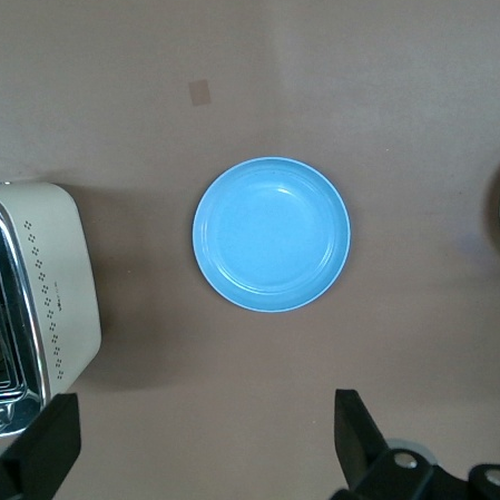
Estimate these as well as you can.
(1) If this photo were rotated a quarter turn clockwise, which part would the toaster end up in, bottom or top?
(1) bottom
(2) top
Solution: 2
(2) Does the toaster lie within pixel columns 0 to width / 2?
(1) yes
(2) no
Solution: 1
